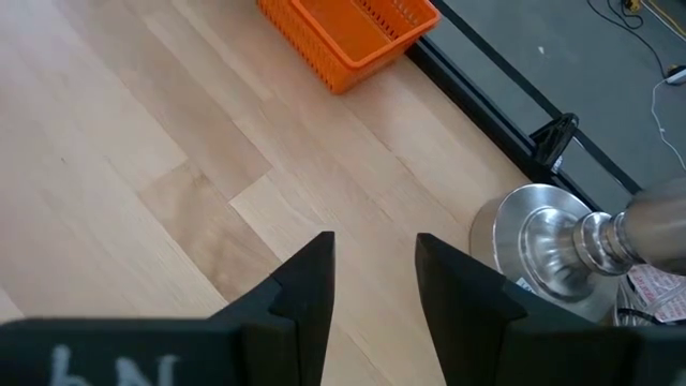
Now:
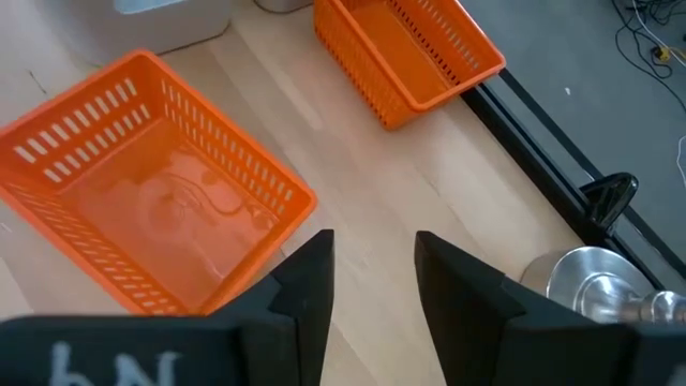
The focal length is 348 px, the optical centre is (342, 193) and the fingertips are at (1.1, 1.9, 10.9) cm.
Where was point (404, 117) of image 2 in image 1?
[346, 79]
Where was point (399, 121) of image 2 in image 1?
[342, 84]
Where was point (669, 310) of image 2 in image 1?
[595, 229]
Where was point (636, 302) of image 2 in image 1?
[570, 227]
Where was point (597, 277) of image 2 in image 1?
[540, 210]
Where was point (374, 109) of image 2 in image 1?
[320, 75]
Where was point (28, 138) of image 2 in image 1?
out of view
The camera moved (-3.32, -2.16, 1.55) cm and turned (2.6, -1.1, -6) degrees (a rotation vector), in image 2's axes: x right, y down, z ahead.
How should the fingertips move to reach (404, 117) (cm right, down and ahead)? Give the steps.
Match in image 1: (346, 79)
Lens distortion: small
Corrected for the turn = (346, 79) rotated by (-2.6, 1.1, 6) degrees = (363, 98)
Disparity in x = 363 - 404 = -41 px
Pixels from centre = 363 - 342 = 21 px
Depth = (focal length * move right - pixels from centre * move ahead) / disparity = (348 * (-3.32) - 21 * 1.55) / (-41) = (-1155.36 - 32.55) / (-41) = -1187.91 / (-41) = 29.0 cm
Right of the camera = (x - centre x) * depth / focal length = (404 - 342) * 29.0 / 348 = 5.2 cm
Down from the camera = (y - centre y) * depth / focal length = (117 - 193) * 29.0 / 348 = -6.3 cm
Offset = (right, down, depth) - fingertips = (5.2, -6.3, 29.0) - (1.1, 1.9, 10.9) = (4.1, -8.2, 18.1) cm
Between the fingers? no
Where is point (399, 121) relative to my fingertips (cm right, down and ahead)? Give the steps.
Match in image 1: (342, 84)
Lens distortion: small
Corrected for the turn = (342, 84) rotated by (-2.6, 1.1, 6) degrees = (359, 102)
Disparity in x = 359 - 399 = -40 px
Pixels from centre = 359 - 342 = 17 px
Depth = (focal length * move right - pixels from centre * move ahead) / disparity = (348 * (-3.32) - 17 * 1.55) / (-40) = (-1155.36 - 26.35) / (-40) = -1181.71 / (-40) = 29.5 cm
Right of the camera = (x - centre x) * depth / focal length = (399 - 342) * 29.5 / 348 = 4.8 cm
Down from the camera = (y - centre y) * depth / focal length = (121 - 193) * 29.5 / 348 = -6.1 cm
Offset = (right, down, depth) - fingertips = (4.8, -6.1, 29.5) - (1.1, 1.9, 10.9) = (3.7, -8.0, 18.6) cm
Between the fingers? no
